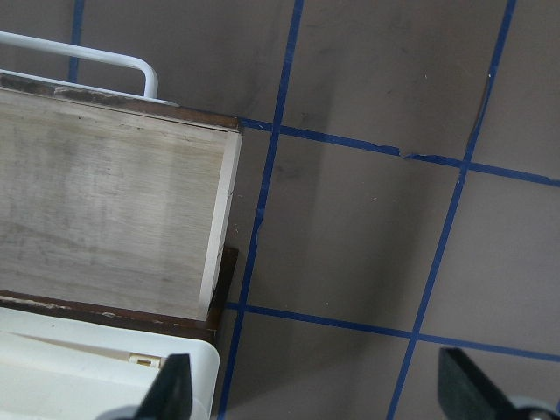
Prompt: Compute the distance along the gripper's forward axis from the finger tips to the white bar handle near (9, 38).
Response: The white bar handle near (9, 38) is 183 millimeters ahead.

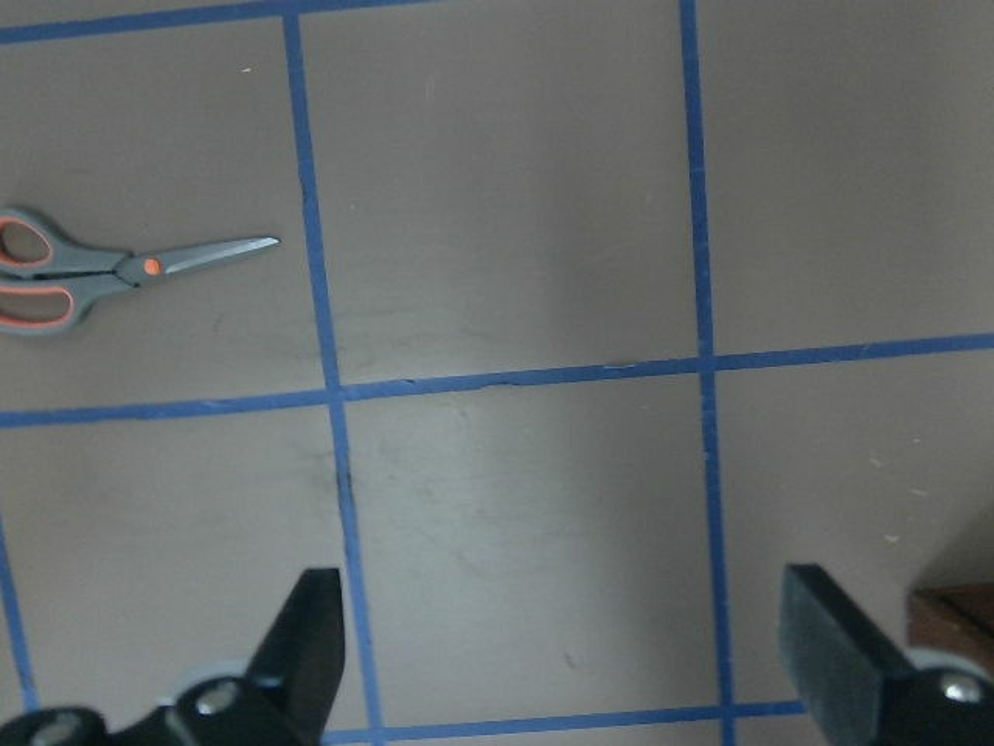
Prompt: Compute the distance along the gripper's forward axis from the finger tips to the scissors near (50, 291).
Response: The scissors near (50, 291) is 293 millimeters ahead.

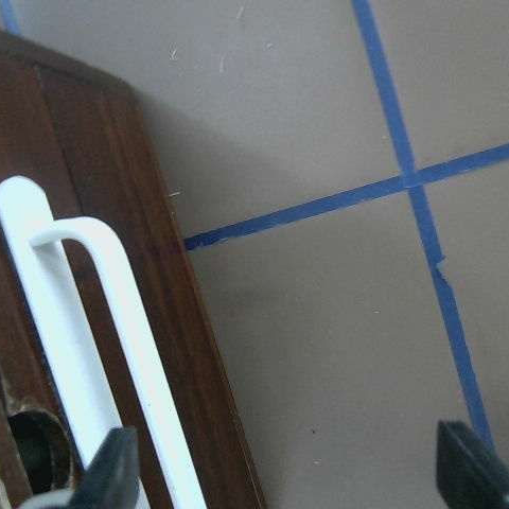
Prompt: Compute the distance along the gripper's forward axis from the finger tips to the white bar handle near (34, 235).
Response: The white bar handle near (34, 235) is 33 millimeters ahead.

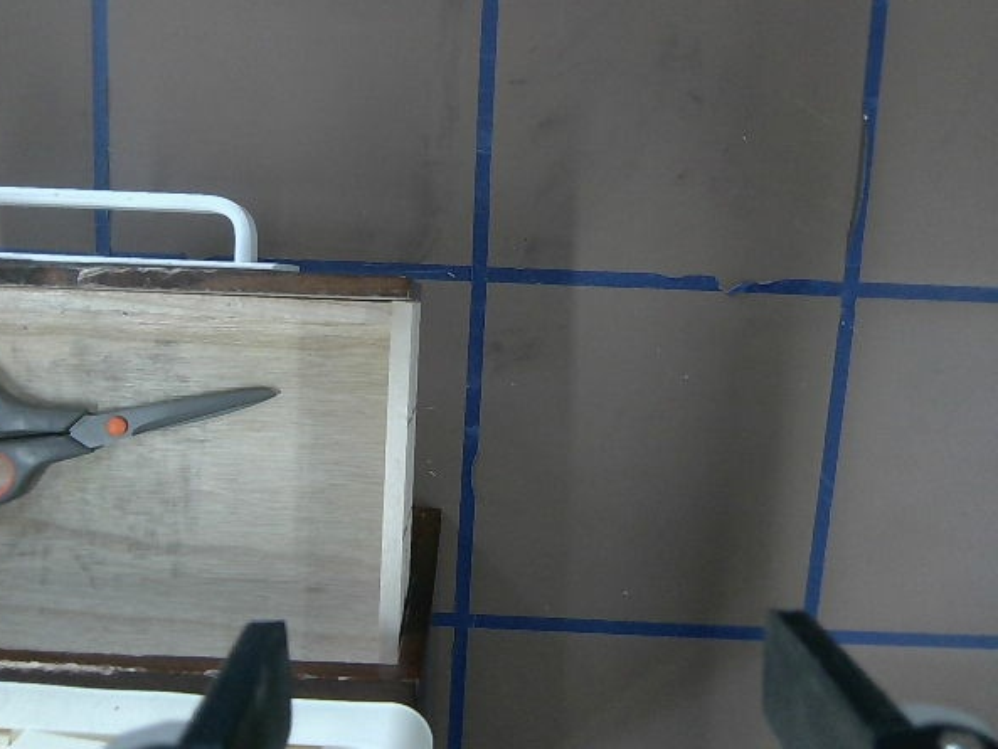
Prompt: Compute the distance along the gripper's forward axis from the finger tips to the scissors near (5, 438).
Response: The scissors near (5, 438) is 225 millimeters ahead.

